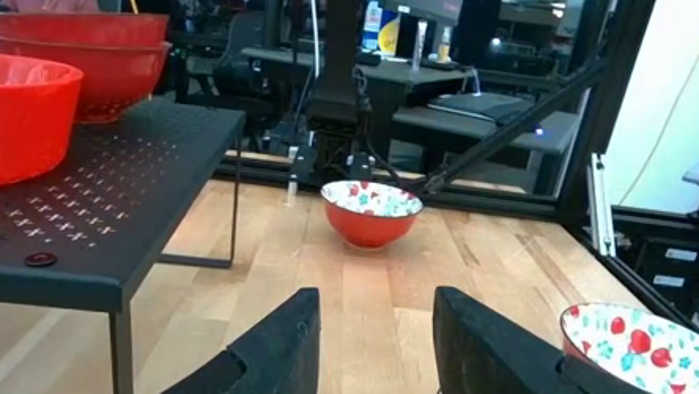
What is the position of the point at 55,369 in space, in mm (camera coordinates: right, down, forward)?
(-200, 117, 329)

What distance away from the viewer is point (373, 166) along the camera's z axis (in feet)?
2.678

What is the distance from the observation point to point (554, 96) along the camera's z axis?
0.692 m

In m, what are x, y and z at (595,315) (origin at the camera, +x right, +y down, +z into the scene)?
(0.182, 0.089, 0.383)

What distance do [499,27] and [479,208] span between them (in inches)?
74.02

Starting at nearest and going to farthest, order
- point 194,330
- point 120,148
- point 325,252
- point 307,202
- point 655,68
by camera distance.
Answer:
1. point 120,148
2. point 194,330
3. point 325,252
4. point 307,202
5. point 655,68

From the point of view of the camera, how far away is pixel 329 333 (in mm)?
419

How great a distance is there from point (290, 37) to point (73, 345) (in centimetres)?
114.3

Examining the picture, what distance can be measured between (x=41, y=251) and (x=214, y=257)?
1.164ft

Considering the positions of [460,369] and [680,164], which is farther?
[680,164]

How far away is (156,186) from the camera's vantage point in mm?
246

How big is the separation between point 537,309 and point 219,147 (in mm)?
355

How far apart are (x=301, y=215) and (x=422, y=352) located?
0.980 ft

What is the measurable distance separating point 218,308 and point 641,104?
45.62 inches

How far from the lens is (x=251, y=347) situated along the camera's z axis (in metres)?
0.075

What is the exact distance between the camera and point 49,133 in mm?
237

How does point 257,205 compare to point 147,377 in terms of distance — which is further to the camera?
point 257,205

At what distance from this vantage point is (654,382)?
1.137ft

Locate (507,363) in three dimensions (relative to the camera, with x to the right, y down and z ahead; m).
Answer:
(0.022, 0.023, 0.070)

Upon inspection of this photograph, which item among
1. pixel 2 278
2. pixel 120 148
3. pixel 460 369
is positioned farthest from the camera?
pixel 120 148

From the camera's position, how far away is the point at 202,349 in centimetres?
37.4

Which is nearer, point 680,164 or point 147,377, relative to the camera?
point 147,377

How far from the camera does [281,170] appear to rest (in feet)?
2.613
